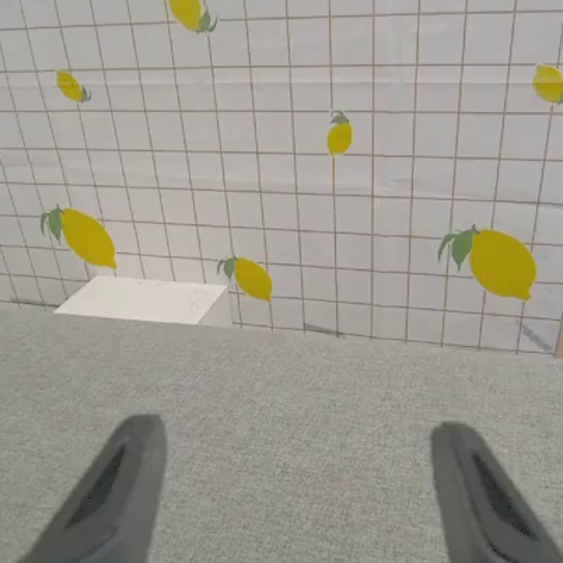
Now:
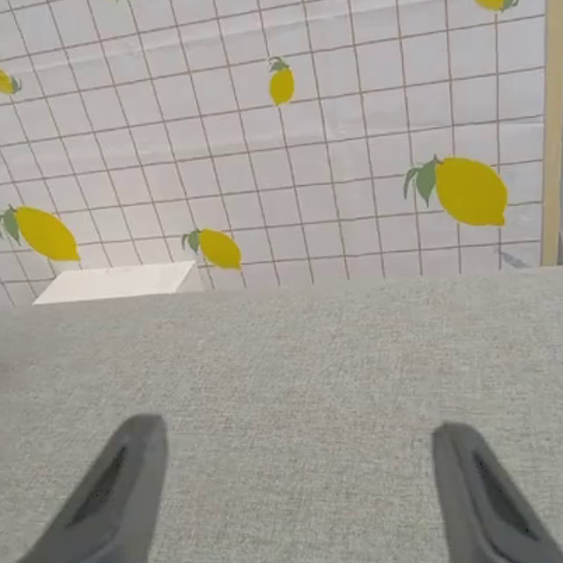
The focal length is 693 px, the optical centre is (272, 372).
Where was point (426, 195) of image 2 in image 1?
[459, 260]
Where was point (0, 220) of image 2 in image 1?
[45, 218]
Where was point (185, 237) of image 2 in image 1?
[221, 262]
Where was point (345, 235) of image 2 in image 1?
[375, 286]
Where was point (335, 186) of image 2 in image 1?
[373, 239]
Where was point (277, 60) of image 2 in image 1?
[339, 114]
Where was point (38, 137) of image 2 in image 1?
[97, 147]
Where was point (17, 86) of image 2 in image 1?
[86, 95]
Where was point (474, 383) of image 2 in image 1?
[512, 466]
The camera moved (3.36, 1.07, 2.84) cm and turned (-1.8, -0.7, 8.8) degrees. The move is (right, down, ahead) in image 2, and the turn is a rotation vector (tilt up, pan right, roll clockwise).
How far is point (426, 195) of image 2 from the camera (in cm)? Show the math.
Match in image 1: (459, 260)
Lens distortion: small
Without the rotation = (459, 260) rotated by (1.8, 0.7, -8.8) degrees = (448, 209)
Parallax in x = 448 - 426 = 22 px
Pixels from centre = 448 - 272 = 176 px
Depth = (focal length * move right - pixels from centre * move ahead) / parallax = (693 * 3.36 - 176 * 2.84) / 22 = (2328.48 - 499.84) / 22 = 1828.64 / 22 = 83.1 cm
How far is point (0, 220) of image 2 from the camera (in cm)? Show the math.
Match in image 1: (45, 218)
Lens distortion: small
Without the rotation = (45, 218) rotated by (1.8, 0.7, -8.8) degrees = (30, 232)
Parallax in x = 30 - 0 = 30 px
Pixels from centre = 30 - 272 = -242 px
Depth = (focal length * move right - pixels from centre * move ahead) / parallax = (693 * 3.36 - (-242) * 2.84) / 30 = (2328.48 - (-687.28)) / 30 = 3015.76 / 30 = 100.5 cm
